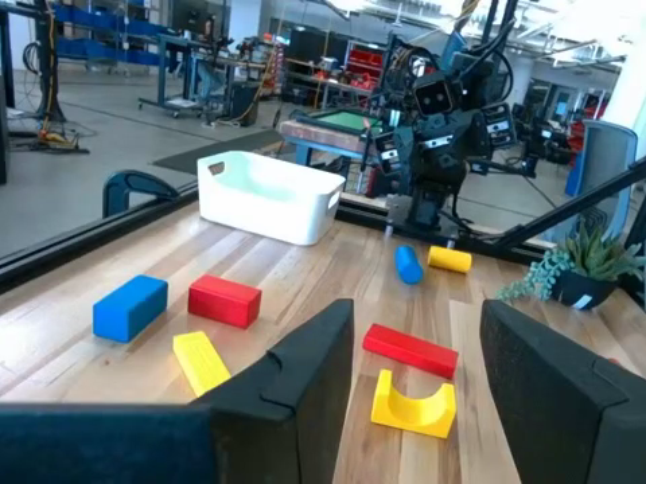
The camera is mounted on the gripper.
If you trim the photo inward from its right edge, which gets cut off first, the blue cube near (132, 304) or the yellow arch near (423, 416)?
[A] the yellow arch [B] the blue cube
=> A
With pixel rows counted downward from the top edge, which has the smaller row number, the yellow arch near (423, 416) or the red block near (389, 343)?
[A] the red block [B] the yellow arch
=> A
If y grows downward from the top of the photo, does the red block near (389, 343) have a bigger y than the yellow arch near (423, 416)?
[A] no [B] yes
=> A
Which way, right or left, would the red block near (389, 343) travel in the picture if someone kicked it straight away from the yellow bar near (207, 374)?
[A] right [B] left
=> A
